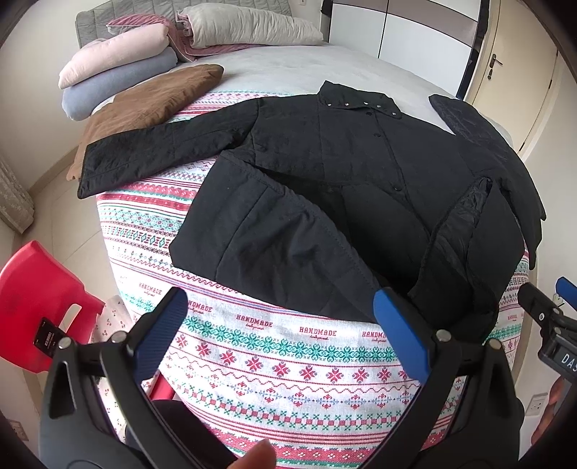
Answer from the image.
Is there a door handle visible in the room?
Yes, there is.
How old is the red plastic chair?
I can't tell its age from a photo.
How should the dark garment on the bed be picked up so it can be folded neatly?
Grip it by both shoulders and lift it slowly so the sleeves hang free.
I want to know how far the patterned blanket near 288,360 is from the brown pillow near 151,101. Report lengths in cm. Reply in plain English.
Taking depth into account, the patterned blanket near 288,360 and the brown pillow near 151,101 are 68.7 cm apart.
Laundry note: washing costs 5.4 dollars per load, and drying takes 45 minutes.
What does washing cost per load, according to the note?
5.4 dollars
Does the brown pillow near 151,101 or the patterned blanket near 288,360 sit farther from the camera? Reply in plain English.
In this photo, of the brown pillow near 151,101 and the patterned blanket near 288,360, the more distant one is the brown pillow.
